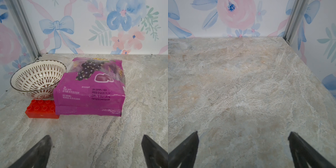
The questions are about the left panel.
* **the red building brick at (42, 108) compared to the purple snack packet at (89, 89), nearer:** the purple snack packet
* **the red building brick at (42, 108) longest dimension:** 0.060 metres
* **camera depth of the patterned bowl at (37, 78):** 0.251 metres
